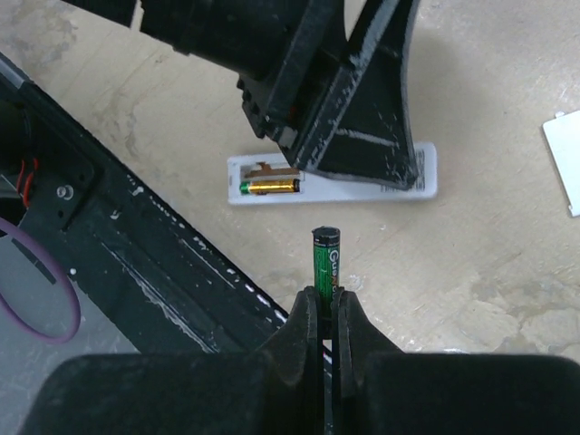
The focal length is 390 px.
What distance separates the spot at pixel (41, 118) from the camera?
0.386 m.
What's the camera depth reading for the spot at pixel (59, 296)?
0.381 m.
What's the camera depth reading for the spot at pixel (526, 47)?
0.235 m.
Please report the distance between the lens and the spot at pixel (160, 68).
0.345 m.
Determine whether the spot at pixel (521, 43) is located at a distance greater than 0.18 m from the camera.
Yep.
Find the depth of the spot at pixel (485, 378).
0.030 m.
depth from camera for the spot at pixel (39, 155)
0.382 m.
